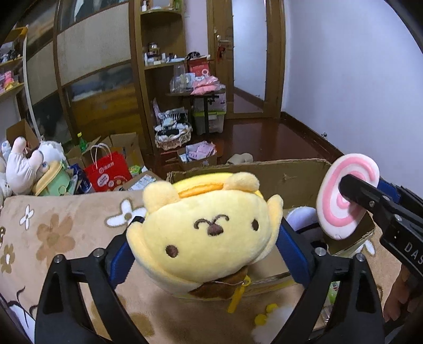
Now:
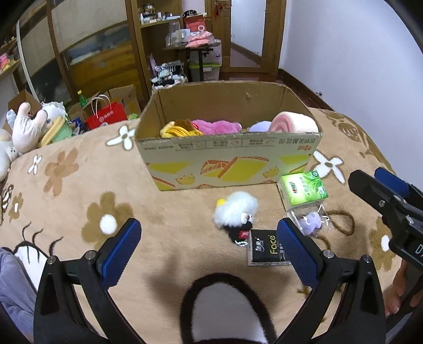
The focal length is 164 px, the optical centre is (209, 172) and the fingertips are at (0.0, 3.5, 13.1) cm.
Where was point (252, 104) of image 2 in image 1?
[288, 185]
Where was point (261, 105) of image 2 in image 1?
[298, 186]
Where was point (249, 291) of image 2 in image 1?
out of view
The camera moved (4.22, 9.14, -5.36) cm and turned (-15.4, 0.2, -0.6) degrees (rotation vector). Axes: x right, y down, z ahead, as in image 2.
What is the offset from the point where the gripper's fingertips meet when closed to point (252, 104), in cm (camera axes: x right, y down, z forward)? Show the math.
In image 1: (288, 185)
Lens distortion: too large to triangulate
Depth by eye ≈ 28.8 cm
Right of the camera ≈ 8.4 cm
Down from the camera ≈ -13.1 cm
Offset = (right, down, depth) - fingertips = (8.4, -13.1, 28.8) - (0.0, 3.5, 13.1) = (8.4, -16.6, 15.7) cm
If I closed now, would that point be between the fingertips? no
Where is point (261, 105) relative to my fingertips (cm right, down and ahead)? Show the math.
In image 1: (298, 186)
Lens distortion: too large to triangulate
Depth by eye ≈ 29.0 cm
Right of the camera ≈ 10.3 cm
Down from the camera ≈ -13.1 cm
Offset = (right, down, depth) - fingertips = (10.3, -13.1, 29.0) - (0.0, 3.5, 13.1) = (10.3, -16.6, 15.9) cm
If I closed now, would that point be between the fingertips? no
